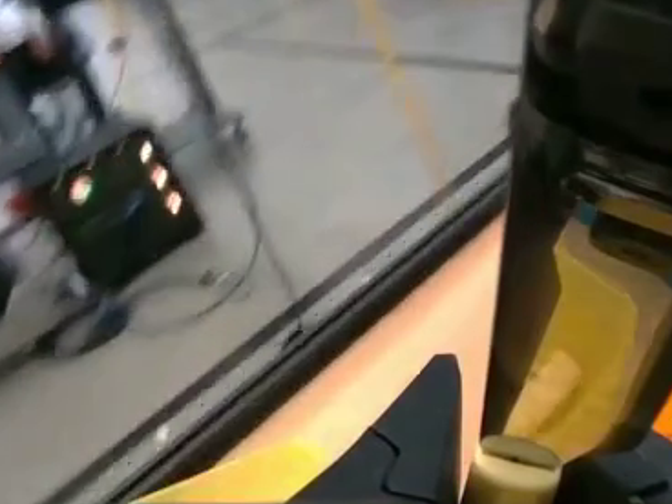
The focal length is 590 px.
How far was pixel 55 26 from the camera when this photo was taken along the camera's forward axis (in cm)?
251.4

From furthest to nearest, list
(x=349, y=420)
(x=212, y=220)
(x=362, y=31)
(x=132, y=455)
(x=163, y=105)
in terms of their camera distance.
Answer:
(x=362, y=31) > (x=163, y=105) > (x=212, y=220) > (x=132, y=455) > (x=349, y=420)

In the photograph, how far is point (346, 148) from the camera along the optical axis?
9.118 ft

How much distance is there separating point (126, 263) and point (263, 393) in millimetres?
2170

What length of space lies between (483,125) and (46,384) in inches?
75.11

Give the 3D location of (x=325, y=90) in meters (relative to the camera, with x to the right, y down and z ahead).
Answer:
(-0.044, -0.930, 3.487)

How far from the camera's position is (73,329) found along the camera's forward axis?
2206 mm

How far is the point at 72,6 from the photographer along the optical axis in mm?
2696

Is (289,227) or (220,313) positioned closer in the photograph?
(220,313)

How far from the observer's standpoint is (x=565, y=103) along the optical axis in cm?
4.7

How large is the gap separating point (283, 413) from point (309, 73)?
12.008 feet

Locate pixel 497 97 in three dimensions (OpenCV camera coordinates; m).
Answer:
(0.761, -0.725, 2.718)

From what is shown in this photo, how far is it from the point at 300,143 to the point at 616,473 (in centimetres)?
298.0

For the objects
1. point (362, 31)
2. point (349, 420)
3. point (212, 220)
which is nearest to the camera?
point (349, 420)

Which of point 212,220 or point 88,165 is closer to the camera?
point 88,165

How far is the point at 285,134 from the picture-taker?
3150mm

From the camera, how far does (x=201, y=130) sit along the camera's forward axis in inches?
124.92

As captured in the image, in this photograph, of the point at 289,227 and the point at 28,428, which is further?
the point at 289,227

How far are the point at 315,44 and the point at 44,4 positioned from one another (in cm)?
206.0

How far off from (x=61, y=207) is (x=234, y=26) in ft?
9.64

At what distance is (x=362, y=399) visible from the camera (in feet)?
1.18

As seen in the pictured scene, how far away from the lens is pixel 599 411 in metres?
0.06

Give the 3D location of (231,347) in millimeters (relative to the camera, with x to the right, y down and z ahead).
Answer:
(-310, 292, 1852)
